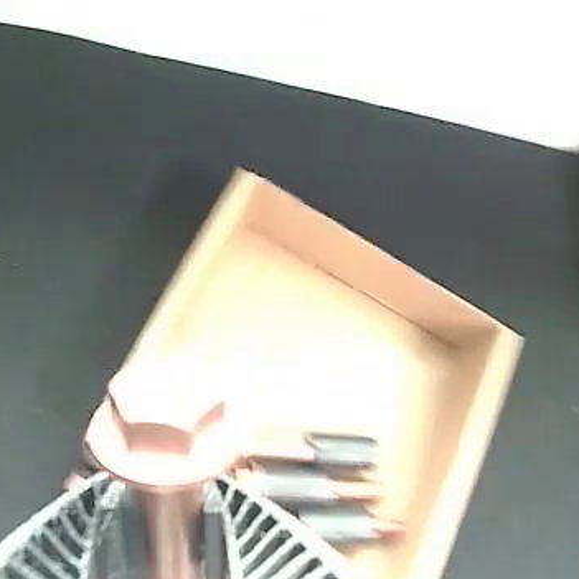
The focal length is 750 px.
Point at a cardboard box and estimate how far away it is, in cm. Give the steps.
Pixel: (337, 338)
Edge pixels: (162, 295), (472, 484)
Size in pixels = sqrt((472 - 162)^2 + (484 - 295)^2) = 363 px
Actual size ≈ 17.0 cm
Distance = focal length * actual size / size in pixels = 750 * 17.0 / 363 = 35.1 cm
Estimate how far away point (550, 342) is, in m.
0.42
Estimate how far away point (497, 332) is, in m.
0.38
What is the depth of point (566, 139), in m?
0.46
